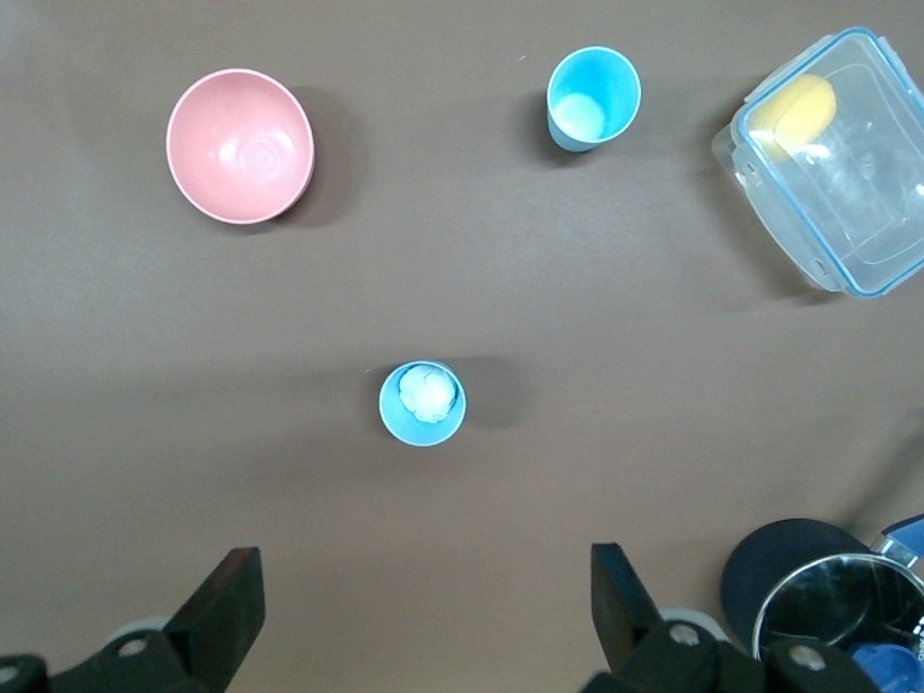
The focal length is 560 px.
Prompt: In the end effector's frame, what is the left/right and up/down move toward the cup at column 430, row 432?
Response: 2.0 centimetres left, 6.8 centimetres down.

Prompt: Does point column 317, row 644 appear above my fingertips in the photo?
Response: No.

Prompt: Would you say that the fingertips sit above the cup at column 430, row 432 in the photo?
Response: No.

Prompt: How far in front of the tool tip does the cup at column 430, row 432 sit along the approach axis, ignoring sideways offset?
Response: 38.4 centimetres forward.

